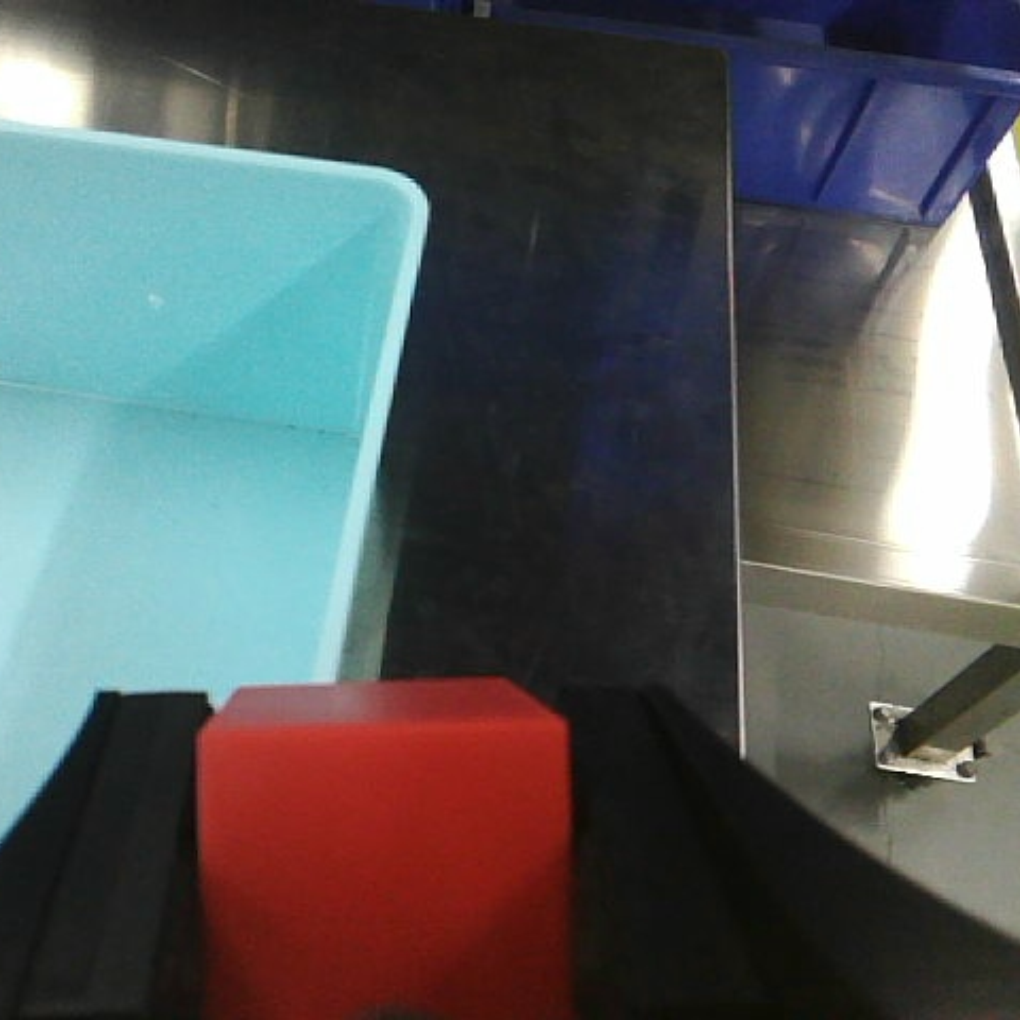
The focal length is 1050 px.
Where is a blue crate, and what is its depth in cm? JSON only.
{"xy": [874, 107], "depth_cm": 95.6}
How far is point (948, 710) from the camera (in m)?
0.96
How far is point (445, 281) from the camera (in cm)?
39.6
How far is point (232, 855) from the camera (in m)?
0.09
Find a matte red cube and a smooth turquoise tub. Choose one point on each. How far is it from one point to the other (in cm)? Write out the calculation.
Matte red cube: at (383, 834), depth: about 9.4 cm
Smooth turquoise tub: at (43, 392), depth: about 34.8 cm
Gap in the image plane: about 12.5 cm
Depth gap = 34.8 - 9.4 = 25.4 cm
Straight-line distance = sqrt(gap in the image plane^2 + depth gap^2) = sqrt(12.5^2 + 25.4^2) = 28.3 cm
